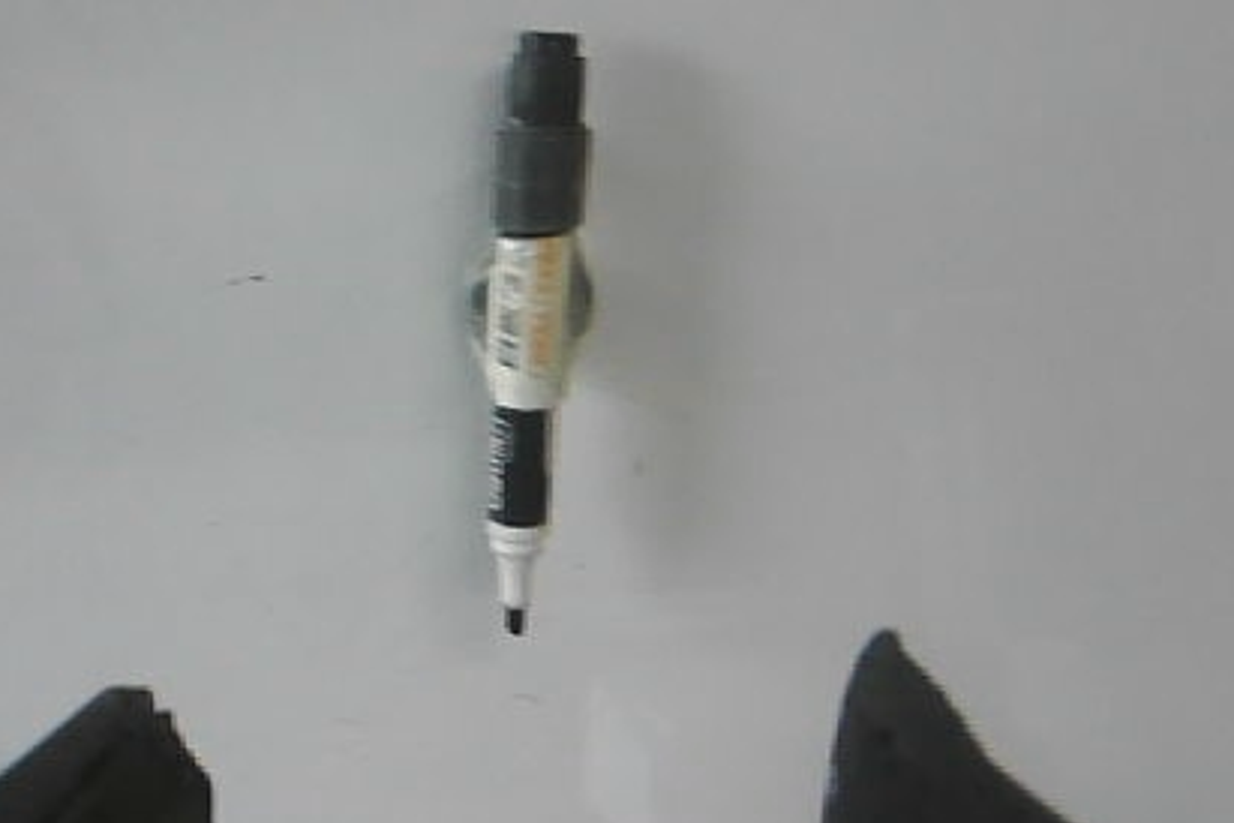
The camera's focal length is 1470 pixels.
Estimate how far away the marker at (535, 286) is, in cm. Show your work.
Physical span ≈ 13.6 cm
Opposite edges: (506, 625), (558, 33)
Apparent span = √((558 - 506)² + (625 - 33)²) = 594 px
Distance = focal length · physical span / apparent span = 1470 · 13.6 / 594 = 33.7 cm
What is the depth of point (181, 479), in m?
0.356
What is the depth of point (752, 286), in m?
0.344
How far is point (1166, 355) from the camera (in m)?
0.357
